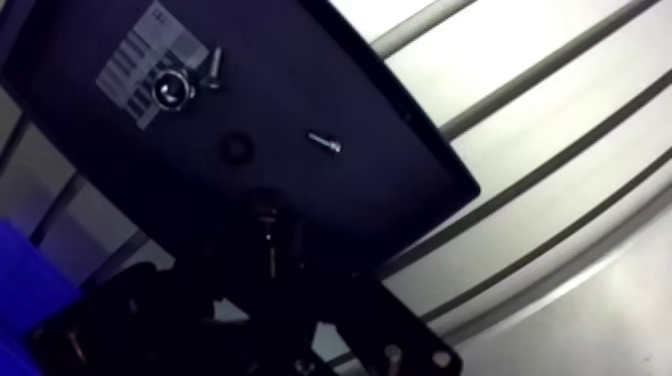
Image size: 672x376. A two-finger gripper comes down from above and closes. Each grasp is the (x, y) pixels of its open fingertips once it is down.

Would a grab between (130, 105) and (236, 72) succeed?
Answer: No

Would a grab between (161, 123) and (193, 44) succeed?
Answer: Yes

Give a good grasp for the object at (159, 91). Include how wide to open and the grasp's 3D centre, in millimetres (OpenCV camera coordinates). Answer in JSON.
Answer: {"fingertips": [[160, 46], [201, 130]], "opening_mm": 42, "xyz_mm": [-66, -48, 152]}

